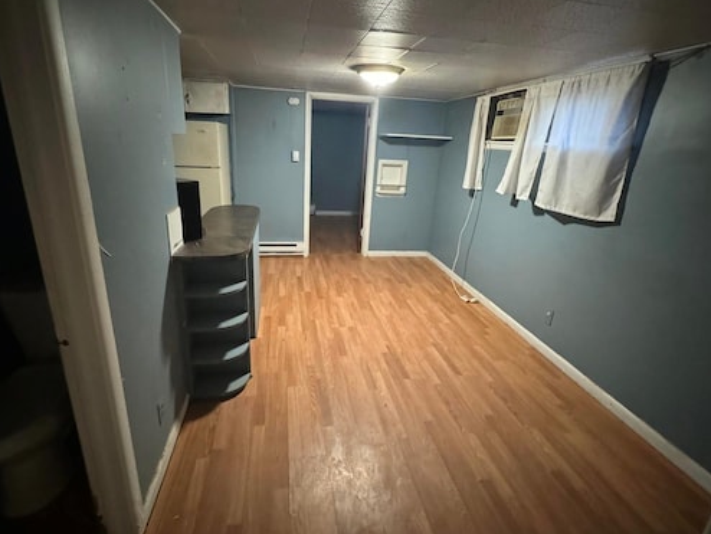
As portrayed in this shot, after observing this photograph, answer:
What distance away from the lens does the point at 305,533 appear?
4.91ft

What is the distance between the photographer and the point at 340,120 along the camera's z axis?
261 inches

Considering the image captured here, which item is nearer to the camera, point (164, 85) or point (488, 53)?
point (164, 85)

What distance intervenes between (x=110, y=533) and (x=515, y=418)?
83.5 inches

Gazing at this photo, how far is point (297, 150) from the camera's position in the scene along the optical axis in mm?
4385

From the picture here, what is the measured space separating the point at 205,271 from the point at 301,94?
297 cm

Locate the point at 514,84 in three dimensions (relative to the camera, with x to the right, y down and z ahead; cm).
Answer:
(142, -165, 320)

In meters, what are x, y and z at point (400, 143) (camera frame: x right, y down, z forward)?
(0.57, -1.60, 4.55)

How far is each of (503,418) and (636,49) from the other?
219cm

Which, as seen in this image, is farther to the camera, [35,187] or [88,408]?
[88,408]

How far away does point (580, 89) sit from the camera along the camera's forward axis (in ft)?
8.08

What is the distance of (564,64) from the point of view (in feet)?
7.67

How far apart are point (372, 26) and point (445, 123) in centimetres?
313

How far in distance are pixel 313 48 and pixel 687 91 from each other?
2.07 meters

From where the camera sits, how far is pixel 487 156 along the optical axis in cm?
369

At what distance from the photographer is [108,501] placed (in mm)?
1320

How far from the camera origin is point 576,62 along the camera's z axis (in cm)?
228

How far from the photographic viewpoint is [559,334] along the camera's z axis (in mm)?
2771

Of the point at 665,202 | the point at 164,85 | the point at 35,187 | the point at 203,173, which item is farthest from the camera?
the point at 203,173

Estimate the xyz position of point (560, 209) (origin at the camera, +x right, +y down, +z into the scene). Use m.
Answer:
(1.51, -0.43, 2.65)

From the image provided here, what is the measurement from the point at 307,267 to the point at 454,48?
299 cm

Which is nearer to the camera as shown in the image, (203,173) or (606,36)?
(606,36)

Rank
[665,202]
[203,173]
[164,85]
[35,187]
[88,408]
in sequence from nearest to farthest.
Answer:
1. [35,187]
2. [88,408]
3. [164,85]
4. [665,202]
5. [203,173]
